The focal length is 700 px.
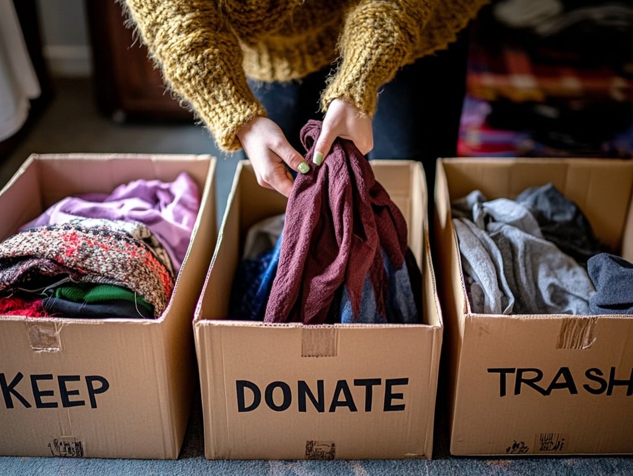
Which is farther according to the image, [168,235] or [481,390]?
[168,235]

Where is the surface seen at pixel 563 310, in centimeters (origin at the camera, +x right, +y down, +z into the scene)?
(42, 12, 118)

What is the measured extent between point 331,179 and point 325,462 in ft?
1.49

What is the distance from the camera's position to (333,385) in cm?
105

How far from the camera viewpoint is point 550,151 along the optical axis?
6.66ft

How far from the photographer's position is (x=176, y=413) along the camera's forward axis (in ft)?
3.59

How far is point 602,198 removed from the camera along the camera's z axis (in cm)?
141

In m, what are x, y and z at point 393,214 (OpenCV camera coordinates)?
(0.12, -0.04, 1.11)

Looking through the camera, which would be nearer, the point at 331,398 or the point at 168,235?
the point at 331,398

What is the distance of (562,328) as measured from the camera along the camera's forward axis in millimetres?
1015

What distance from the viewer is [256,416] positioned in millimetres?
1074

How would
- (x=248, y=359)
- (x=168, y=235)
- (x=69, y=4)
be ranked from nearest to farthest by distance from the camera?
(x=248, y=359) < (x=168, y=235) < (x=69, y=4)

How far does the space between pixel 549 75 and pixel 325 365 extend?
173cm

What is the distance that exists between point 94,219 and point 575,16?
1965 millimetres

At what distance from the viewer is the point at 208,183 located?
52.3 inches

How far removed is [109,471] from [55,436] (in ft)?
0.33

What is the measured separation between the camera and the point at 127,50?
213 centimetres

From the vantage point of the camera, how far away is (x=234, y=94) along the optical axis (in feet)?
3.35

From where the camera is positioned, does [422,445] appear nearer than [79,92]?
Yes

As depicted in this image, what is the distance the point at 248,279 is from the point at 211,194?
176 mm

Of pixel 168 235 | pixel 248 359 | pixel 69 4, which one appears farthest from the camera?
pixel 69 4

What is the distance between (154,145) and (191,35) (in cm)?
121

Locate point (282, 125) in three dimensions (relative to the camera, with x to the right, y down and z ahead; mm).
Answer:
(-65, -213, 1327)
